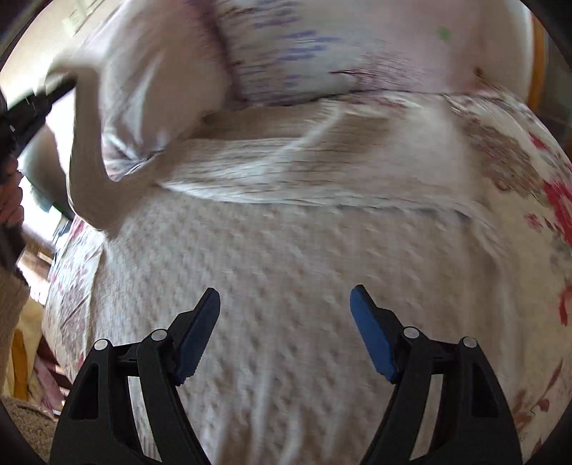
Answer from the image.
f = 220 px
1. Compute the depth difference, pixel column 116, row 295 minus pixel column 446, row 276.
about 0.056 metres
2. What distance separates pixel column 361, row 298 from the camera?
about 0.091 metres
3. Please estimate how far the cream textured knit garment located at column 286, row 279 lies from pixel column 116, row 295.
about 0.162 metres
4. Say the depth of the cream textured knit garment located at column 286, row 279.
about 0.133 metres
